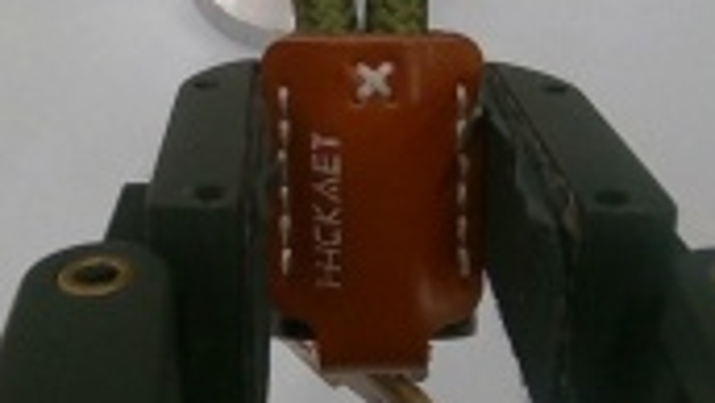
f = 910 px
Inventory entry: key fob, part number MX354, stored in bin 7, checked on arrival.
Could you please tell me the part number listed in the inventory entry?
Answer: MX354
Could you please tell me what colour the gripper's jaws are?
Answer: The gripper's jaws are dark grey, nearly black.
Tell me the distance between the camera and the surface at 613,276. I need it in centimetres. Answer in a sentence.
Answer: By my estimate, the surface at 613,276 is 7.8 centimeters from the camera.
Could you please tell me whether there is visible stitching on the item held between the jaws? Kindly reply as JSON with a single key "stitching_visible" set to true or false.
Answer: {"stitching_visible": true}
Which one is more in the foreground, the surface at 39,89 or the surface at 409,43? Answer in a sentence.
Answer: Looking at the surface at 39,89 and the surface at 409,43, the camera sits closer to the surface at 409,43.
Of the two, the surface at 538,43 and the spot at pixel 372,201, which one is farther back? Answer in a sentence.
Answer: Given the surface at 538,43 and the spot at pixel 372,201, the farther one from the lens is the surface at 538,43.
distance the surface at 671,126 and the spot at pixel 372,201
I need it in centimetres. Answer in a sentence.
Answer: The segment joining the surface at 671,126 and the spot at pixel 372,201 has a length of 23.9 centimeters.
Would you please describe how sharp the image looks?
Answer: Soft and somewhat blurry
